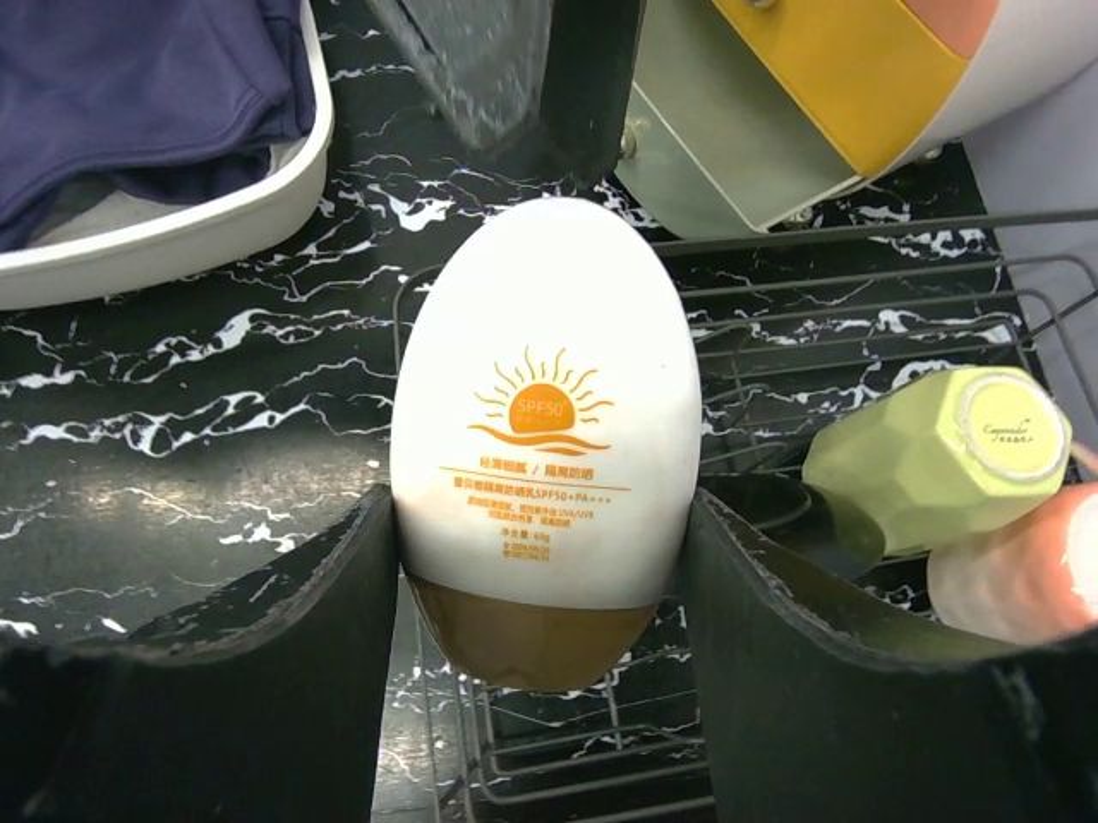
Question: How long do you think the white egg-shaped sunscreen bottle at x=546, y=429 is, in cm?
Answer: Somewhere around 9.8 cm.

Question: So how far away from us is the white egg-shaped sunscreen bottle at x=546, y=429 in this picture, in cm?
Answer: It's about 12.0 cm away.

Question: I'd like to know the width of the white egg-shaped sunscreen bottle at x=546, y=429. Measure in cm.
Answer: Just about 5.9 cm.

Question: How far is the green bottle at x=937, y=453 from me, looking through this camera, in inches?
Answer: Roughly 11.2 in from the viewpoint.

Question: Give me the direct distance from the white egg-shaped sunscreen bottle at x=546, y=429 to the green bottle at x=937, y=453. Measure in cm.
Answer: Looks like 23.3 cm.

